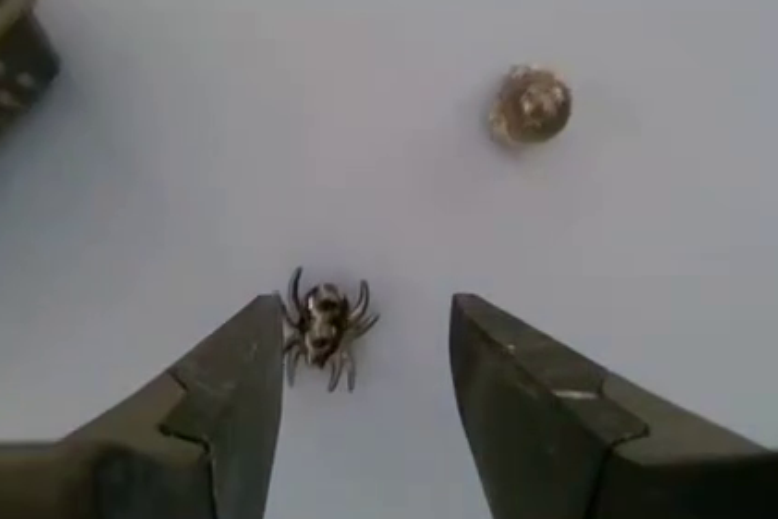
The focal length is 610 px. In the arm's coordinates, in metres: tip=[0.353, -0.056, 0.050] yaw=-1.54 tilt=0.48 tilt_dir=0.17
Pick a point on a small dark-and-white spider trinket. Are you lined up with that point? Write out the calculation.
Small dark-and-white spider trinket: pixel (324, 325)
Going straight down, the gripper lands at: (364, 315)
Gap right in the image ≈ -0.011 m
Gap up in the image ≈ -0.003 m
Image right, in the arm's axes = (cos(yaw), sin(yaw)) = (cos(-1.54), sin(-1.54)) = (0.031, -1.000)
Image up, in the arm's axes = (-sin(yaw), cos(yaw)) = (1.000, 0.031)
Move = gap right × image right + gap up × image up = -0.011 × (0.031, -1.000) + (-0.003) × (1.000, 0.031) = (-0.003, 0.011) m
New position = tip + move = (0.353, -0.056) + (-0.003, 0.011) = (0.350, -0.045) m
Length of the move = √((-0.003)² + 0.011²) = 0.011 m
Lined up (within 0.02 m)? 0.011 < 0.02, so yes
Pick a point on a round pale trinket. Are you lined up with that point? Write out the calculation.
Round pale trinket: pixel (531, 106)
Going straight down, the gripper lands at: (364, 315)
Gap right in the image ≈ 0.044 m
Gap up in the image ≈ 0.054 m
Image right, in the arm's axes = (cos(yaw), sin(yaw)) = (cos(-1.54), sin(-1.54)) = (0.031, -1.000)
Image up, in the arm's axes = (-sin(yaw), cos(yaw)) = (1.000, 0.031)
Move = gap right × image right + gap up × image up = 0.044 × (0.031, -1.000) + 0.054 × (1.000, 0.031) = (0.055, -0.042) m
New position = tip + move = (0.353, -0.056) + (0.055, -0.042) = (0.408, -0.098) m
Length of the move = √(0.055² + (-0.042)²) = 0.069 m
Lined up (within 0.02 m)? 0.069 ≥ 0.02, so no
